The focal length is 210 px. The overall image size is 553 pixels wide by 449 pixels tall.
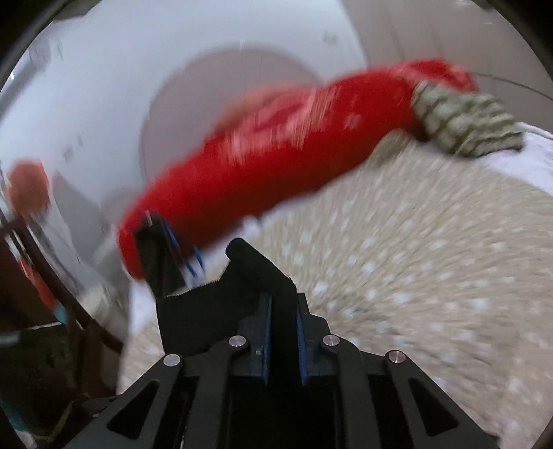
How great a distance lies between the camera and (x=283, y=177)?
38.7cm

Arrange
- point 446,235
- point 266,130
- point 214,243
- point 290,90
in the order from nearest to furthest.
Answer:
point 446,235, point 214,243, point 266,130, point 290,90

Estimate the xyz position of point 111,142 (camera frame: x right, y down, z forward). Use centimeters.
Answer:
(-93.5, -57.6, 82.1)

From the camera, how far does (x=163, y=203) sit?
36.3 centimetres

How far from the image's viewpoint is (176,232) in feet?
1.188

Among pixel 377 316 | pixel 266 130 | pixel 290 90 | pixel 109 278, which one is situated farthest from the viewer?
pixel 109 278

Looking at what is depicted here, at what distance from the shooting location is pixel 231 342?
0.240ft

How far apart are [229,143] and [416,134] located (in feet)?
1.780

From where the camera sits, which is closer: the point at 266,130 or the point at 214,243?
the point at 214,243

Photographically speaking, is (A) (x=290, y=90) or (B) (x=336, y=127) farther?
(A) (x=290, y=90)

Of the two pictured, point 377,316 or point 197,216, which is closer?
point 377,316

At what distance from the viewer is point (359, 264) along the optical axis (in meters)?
0.248

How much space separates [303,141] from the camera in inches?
15.42

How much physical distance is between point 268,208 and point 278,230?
0.277 feet

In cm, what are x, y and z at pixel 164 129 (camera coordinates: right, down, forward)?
(-63.8, -65.1, 95.1)

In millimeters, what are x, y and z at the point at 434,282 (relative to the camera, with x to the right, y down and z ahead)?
(170, 41, 185)

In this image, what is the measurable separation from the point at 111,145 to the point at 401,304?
4.553 feet

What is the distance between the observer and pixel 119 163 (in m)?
0.902

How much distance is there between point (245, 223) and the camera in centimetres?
40.7

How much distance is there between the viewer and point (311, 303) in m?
0.232

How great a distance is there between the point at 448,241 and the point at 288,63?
160.0 cm

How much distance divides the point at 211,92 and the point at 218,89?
0.163ft
